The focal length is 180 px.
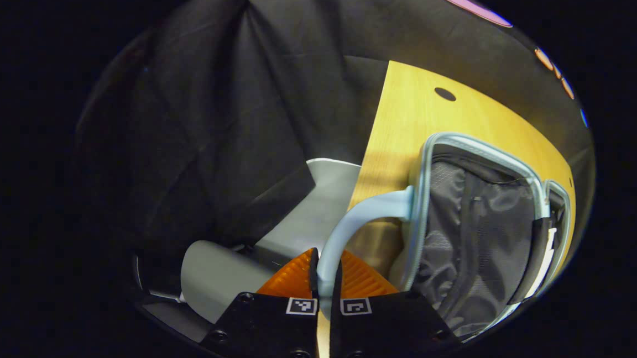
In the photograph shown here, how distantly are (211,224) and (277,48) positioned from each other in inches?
27.45

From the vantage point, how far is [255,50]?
32.0cm

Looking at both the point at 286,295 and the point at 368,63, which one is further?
the point at 368,63

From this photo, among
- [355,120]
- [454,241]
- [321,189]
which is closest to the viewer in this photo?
[454,241]

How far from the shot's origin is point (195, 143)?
1.243 ft

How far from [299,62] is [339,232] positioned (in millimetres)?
521

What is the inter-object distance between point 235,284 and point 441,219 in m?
0.483

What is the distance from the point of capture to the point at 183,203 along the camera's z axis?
428mm

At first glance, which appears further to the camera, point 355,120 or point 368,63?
point 355,120

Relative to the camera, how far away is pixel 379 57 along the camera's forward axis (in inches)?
13.92

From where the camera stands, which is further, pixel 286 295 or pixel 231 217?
pixel 231 217

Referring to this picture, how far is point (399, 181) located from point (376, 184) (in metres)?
0.031

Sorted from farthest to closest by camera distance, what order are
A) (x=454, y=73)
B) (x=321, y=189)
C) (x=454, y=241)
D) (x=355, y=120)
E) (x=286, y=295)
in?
(x=321, y=189)
(x=355, y=120)
(x=454, y=73)
(x=454, y=241)
(x=286, y=295)

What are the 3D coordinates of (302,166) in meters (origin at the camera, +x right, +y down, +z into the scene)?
(-0.068, -0.063, 0.754)

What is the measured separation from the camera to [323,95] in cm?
52.6

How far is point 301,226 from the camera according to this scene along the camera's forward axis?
2.770 ft

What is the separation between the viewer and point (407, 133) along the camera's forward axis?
0.773 ft

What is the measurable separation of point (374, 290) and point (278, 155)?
61.1 centimetres

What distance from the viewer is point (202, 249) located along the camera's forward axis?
40.5 cm

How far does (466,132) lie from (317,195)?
0.760 m

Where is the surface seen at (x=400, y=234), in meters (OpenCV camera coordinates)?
(0.084, 0.066, 0.161)

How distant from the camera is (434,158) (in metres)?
0.161

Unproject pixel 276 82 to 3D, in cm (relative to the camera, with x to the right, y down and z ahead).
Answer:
(-13.2, -33.1, 45.4)
